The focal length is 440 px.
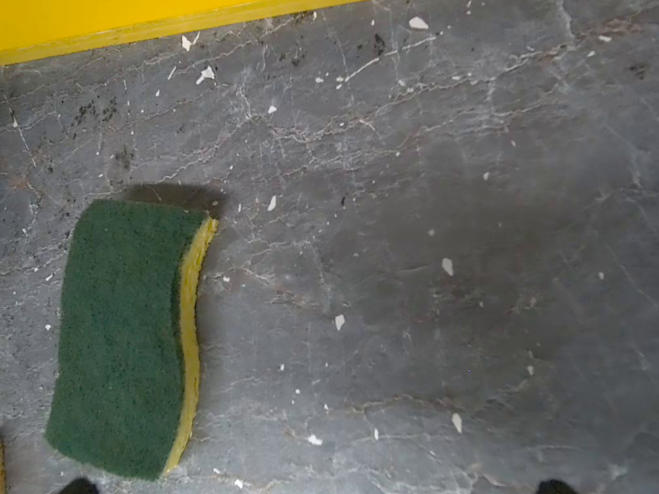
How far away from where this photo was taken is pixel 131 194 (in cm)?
23.8

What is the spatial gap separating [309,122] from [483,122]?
79mm

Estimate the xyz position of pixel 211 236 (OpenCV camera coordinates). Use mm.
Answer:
(-58, -5, 216)

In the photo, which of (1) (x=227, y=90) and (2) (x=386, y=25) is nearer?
(2) (x=386, y=25)

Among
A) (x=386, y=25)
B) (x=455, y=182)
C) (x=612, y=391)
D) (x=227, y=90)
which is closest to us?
(x=612, y=391)

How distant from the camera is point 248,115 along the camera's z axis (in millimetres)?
223

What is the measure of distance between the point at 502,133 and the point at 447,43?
0.156 feet

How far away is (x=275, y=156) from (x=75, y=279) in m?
0.110

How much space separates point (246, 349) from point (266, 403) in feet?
0.081

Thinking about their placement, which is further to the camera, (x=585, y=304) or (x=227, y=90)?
(x=227, y=90)

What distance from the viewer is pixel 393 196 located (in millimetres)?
194

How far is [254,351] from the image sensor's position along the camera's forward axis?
0.202 meters

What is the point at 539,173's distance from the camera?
178mm

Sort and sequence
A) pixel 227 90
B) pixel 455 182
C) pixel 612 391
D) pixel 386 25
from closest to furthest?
pixel 612 391
pixel 455 182
pixel 386 25
pixel 227 90

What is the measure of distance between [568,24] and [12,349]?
0.316m

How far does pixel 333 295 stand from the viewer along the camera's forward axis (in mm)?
195

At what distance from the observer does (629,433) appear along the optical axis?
15.6 centimetres

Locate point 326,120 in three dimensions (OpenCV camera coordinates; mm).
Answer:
(-2, -56, 210)

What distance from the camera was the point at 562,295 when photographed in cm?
16.9

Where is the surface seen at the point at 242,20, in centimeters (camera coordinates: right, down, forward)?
(-4.7, -11.2, 23.2)

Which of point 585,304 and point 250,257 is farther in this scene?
point 250,257

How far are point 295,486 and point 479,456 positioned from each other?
7.6cm

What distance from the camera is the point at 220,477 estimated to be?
197 mm
